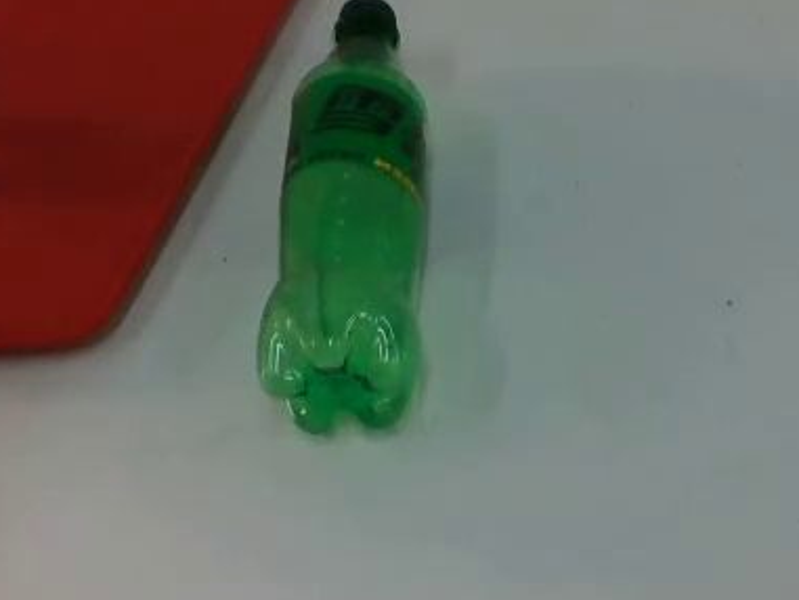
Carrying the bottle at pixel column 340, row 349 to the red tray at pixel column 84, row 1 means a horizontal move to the left in the frame.
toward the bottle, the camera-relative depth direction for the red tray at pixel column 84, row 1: closer
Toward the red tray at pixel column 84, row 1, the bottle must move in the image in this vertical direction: up.
